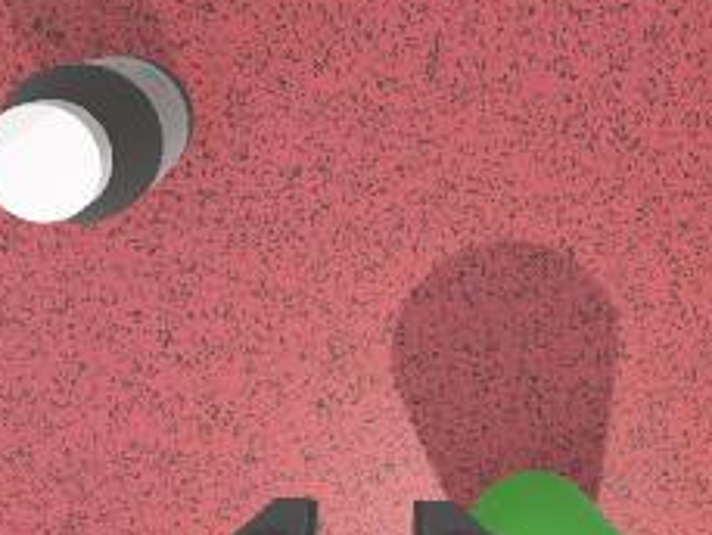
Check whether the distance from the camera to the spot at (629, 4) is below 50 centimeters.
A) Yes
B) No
A)
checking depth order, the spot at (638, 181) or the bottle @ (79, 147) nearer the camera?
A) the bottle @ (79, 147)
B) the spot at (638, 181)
A)
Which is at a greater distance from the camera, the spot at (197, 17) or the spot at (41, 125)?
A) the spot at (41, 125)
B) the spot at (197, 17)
B)
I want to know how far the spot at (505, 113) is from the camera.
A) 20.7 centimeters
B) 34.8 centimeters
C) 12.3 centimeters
B)
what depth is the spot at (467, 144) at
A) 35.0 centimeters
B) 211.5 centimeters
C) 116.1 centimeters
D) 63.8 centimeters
A)
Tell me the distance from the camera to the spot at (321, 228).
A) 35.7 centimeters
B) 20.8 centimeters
A)
